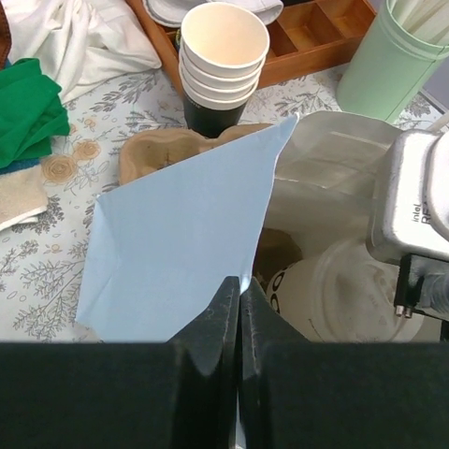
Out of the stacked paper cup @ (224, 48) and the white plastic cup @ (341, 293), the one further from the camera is the stacked paper cup.
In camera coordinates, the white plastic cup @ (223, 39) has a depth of 40.8 cm.
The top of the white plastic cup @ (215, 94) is 12.1 cm above the table.
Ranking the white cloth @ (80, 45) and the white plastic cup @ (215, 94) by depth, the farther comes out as the white cloth.
